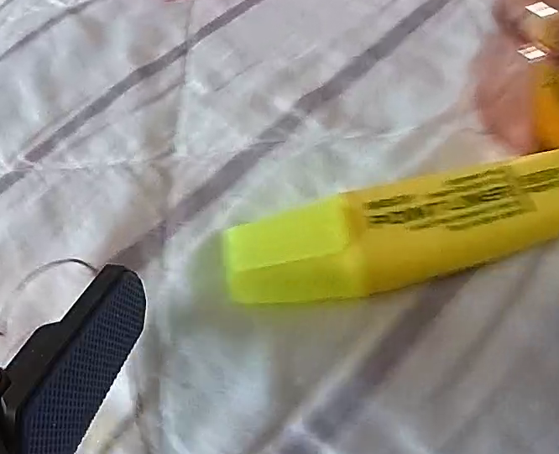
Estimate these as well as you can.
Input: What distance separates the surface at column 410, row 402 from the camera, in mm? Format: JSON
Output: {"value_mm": 107}
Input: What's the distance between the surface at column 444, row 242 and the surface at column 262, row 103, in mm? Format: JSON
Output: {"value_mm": 76}
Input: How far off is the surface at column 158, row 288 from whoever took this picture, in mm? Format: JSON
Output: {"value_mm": 133}
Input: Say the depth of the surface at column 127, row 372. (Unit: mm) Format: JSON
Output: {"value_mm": 123}
